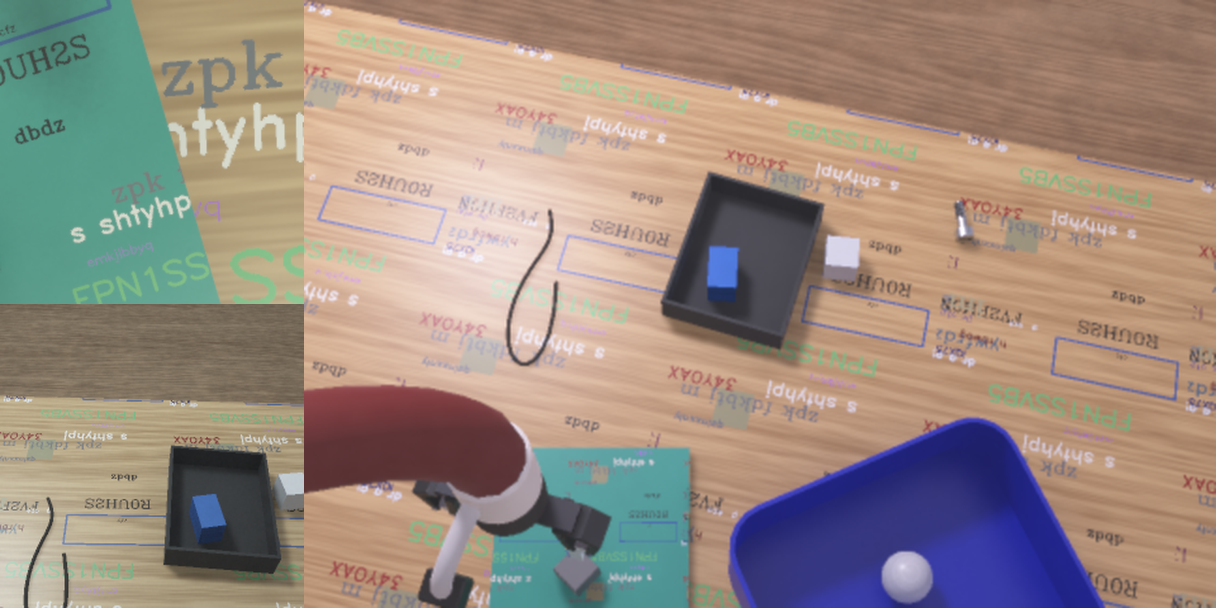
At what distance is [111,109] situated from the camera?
0.192 meters

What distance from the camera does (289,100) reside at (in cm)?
20.8

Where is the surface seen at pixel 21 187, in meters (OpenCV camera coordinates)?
(-0.035, 0.009, 0.194)

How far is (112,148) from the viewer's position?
0.636ft

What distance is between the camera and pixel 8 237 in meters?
0.195

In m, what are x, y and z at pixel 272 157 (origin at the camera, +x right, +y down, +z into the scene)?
(0.034, 0.002, 0.210)

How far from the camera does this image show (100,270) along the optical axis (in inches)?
7.81

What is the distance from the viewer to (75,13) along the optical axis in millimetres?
188

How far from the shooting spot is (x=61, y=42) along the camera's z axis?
0.189m

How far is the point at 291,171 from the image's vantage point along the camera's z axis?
211 mm

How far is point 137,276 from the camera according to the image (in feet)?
0.653
